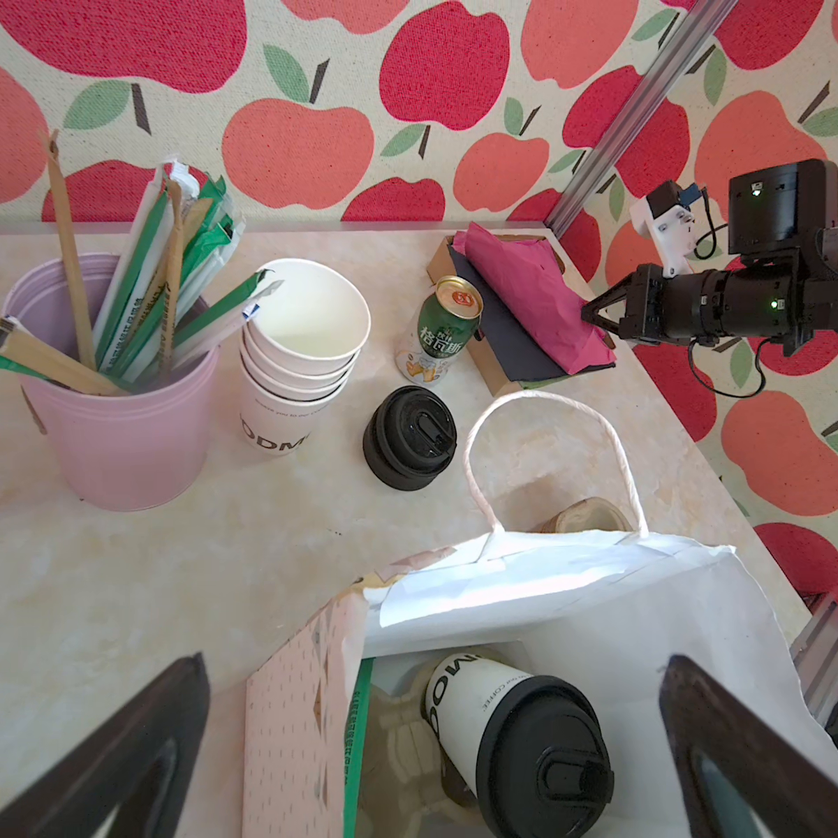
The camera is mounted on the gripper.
| the takeout coffee at x=520, y=732 ahead of fingertips along the gripper's pointing direction | 103 mm |
| Hand cam up/down from the tool axis for the takeout coffee at x=520, y=732 | Down |
| sideways move to the takeout coffee at x=520, y=732 | Right by 53 mm |
